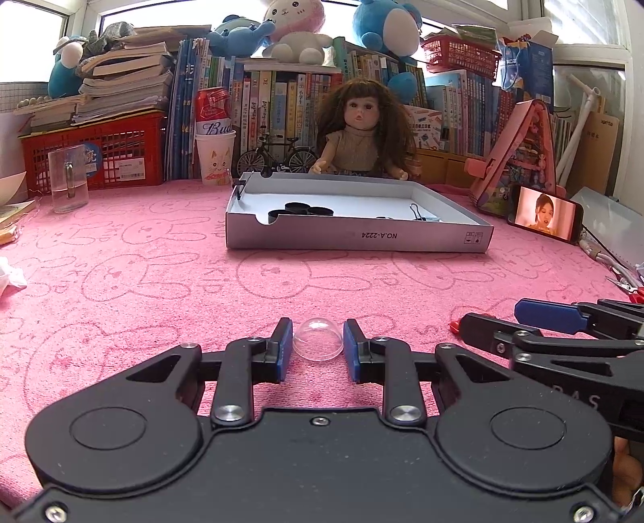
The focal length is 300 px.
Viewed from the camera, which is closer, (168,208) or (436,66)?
(168,208)

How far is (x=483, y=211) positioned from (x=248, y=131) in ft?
1.615

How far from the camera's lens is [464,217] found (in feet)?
1.214

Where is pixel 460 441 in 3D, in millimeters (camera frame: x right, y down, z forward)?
(28, 38, 47)

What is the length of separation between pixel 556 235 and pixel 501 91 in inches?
18.04

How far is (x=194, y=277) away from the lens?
0.731ft

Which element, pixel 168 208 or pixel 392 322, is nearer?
pixel 392 322

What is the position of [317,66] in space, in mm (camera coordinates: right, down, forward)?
(-6, -388, 541)

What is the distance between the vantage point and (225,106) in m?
0.463

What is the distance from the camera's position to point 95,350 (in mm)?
134

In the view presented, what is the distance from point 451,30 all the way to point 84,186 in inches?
34.26

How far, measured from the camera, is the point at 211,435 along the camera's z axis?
0.171ft

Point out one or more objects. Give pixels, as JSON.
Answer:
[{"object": "clear plastic dome", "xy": [318, 340]}]

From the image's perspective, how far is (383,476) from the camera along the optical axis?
0.136 feet

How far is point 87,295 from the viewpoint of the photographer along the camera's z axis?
17.9 cm

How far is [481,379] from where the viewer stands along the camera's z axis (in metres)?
0.078

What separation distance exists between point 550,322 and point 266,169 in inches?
21.19
